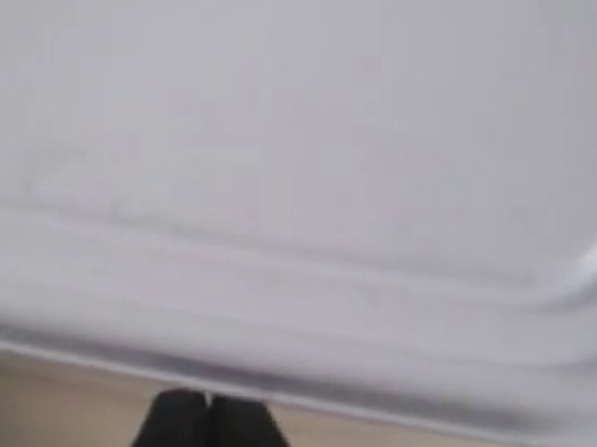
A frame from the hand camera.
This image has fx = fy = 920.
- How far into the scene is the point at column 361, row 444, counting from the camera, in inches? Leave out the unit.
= 6.7
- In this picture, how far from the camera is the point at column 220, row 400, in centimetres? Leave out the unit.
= 11.2
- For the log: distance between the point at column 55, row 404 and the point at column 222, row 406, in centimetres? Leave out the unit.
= 7.3
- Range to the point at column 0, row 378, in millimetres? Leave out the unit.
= 173
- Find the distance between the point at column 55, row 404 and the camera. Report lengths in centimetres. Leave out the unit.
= 17.2
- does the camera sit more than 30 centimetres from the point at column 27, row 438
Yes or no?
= No
